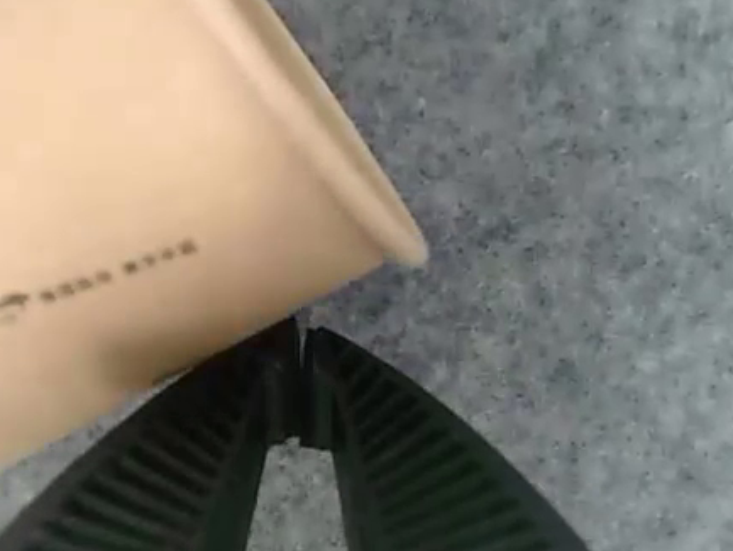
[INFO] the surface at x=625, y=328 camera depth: 151 millimetres
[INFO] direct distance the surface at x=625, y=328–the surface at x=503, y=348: 24 millimetres
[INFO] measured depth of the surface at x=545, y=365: 150 millimetres
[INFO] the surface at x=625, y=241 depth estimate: 149 millimetres
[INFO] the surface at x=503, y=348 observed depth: 149 millimetres
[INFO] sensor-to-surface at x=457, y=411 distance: 149 millimetres
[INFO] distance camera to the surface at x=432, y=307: 147 millimetres
